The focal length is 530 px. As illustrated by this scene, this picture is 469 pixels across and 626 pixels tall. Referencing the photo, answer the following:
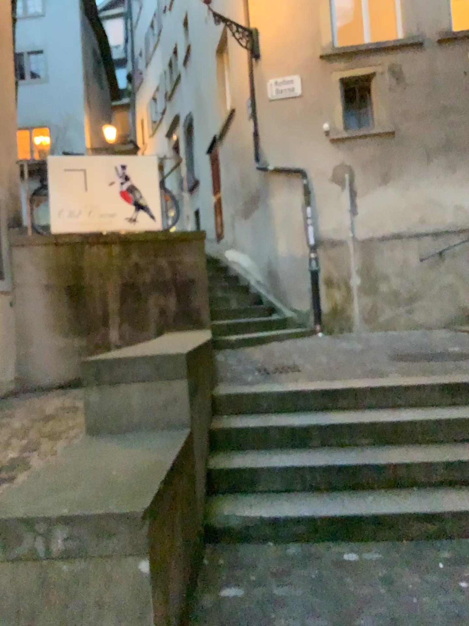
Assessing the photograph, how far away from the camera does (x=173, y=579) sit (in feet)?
5.46

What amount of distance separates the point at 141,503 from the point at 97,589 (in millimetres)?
236

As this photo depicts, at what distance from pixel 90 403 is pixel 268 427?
1280 millimetres

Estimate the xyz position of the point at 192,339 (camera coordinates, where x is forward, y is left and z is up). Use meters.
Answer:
(3.31, 0.25, -0.21)

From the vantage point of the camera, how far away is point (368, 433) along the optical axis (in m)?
3.19

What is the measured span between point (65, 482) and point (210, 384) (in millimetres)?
1829

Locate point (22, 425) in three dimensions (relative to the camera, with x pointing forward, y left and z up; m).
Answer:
(3.88, 1.56, -0.88)

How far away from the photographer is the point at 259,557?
247 cm

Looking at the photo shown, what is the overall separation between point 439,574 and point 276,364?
254 cm

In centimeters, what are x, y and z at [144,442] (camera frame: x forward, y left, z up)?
(215, 37, -56)

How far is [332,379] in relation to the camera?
150 inches

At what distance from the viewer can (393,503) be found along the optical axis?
270 centimetres

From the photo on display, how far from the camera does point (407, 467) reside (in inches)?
115

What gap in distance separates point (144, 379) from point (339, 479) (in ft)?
4.17

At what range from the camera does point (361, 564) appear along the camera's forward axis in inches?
92.7

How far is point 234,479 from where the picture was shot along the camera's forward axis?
296cm

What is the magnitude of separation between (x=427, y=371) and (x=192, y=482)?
203 cm

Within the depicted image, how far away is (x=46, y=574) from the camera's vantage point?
141cm
